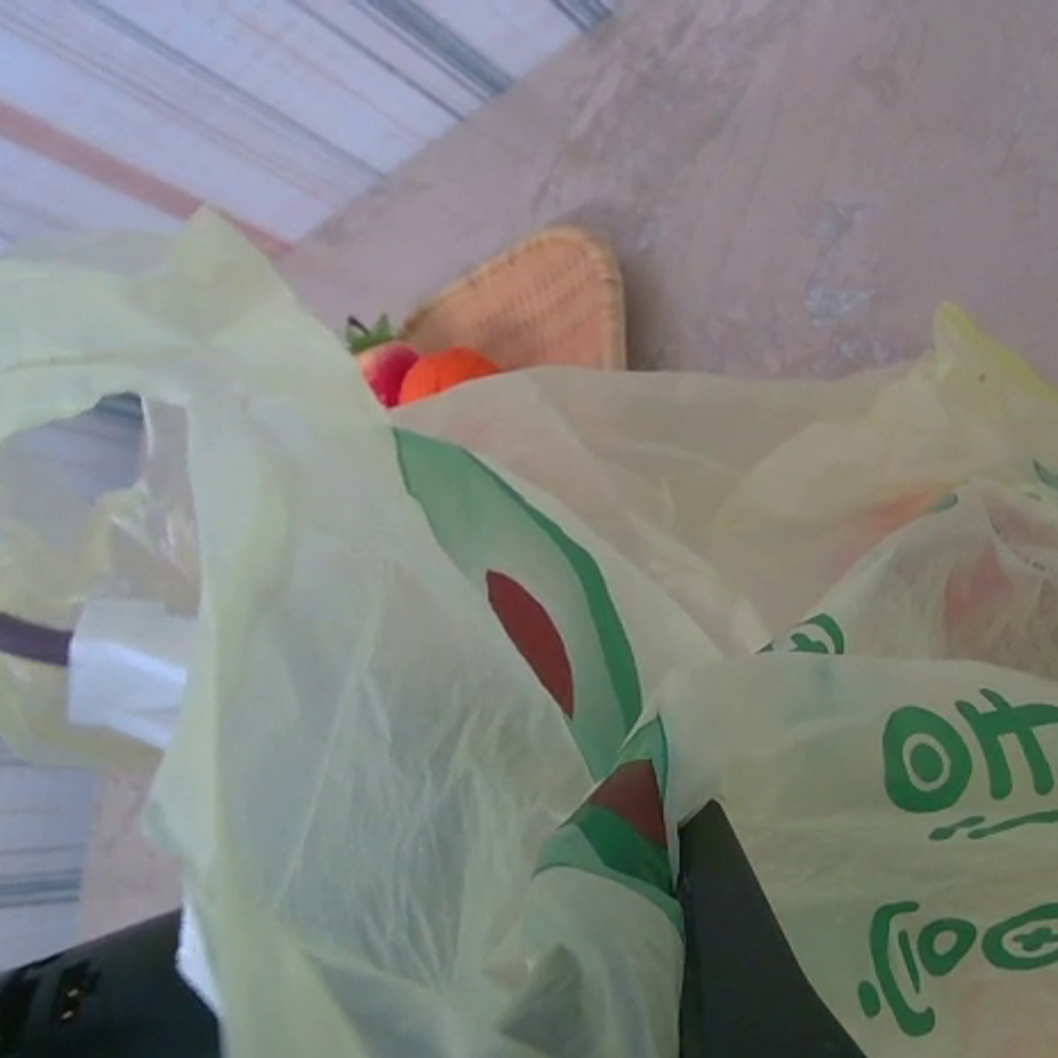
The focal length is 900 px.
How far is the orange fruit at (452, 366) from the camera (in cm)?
44.5
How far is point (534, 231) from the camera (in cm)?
51.1
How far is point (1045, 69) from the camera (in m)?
0.331
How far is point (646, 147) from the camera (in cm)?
46.5
